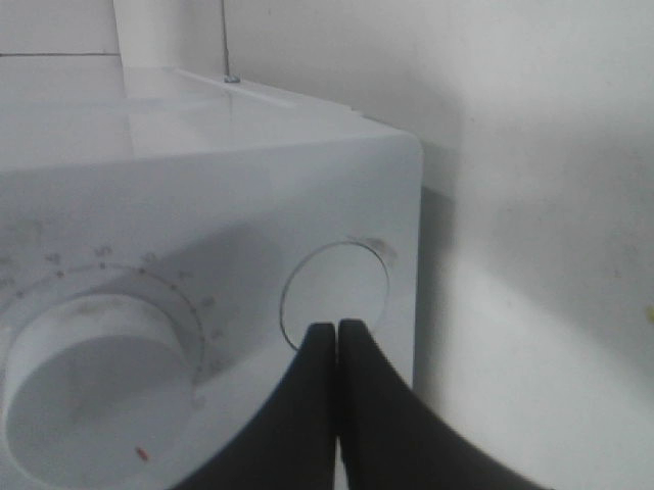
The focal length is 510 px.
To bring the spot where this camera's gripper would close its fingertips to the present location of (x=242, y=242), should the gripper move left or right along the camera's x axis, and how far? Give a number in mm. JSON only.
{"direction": "left", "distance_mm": 21}

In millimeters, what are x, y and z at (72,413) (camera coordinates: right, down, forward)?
(-50, 37, 102)

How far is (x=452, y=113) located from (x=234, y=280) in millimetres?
83

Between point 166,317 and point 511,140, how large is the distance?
0.324 feet

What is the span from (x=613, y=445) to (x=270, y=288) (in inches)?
3.47

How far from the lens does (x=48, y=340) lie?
0.329 ft

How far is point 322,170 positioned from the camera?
13.0 centimetres

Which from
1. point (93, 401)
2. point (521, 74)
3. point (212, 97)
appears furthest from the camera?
point (212, 97)

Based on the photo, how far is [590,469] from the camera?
0.408 ft

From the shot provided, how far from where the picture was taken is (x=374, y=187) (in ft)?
0.45

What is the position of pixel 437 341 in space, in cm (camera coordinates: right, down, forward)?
(3.8, 3.9, 17.4)

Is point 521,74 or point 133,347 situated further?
point 521,74

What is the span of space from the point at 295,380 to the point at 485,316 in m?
0.08

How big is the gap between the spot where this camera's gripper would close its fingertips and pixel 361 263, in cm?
3.2

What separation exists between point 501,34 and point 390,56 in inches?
2.05

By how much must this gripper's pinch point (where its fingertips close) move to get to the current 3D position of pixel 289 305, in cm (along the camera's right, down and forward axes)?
(-1.0, -1.0, 1.6)

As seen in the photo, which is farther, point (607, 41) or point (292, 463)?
point (607, 41)

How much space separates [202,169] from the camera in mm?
116

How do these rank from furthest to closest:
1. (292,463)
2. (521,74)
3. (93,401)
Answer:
(521,74) → (93,401) → (292,463)

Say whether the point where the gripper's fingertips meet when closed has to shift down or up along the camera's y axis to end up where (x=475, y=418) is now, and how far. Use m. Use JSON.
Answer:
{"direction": "down", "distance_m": 0.028}

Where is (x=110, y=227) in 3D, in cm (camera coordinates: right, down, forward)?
(-4.6, 0.0, 11.0)

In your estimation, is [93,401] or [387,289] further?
[387,289]

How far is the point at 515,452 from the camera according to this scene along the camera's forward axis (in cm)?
14.6

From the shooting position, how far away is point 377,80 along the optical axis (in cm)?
19.2

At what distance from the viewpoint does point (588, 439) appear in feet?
0.41

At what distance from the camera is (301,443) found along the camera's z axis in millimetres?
69

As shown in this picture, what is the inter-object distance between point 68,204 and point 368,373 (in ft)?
0.23
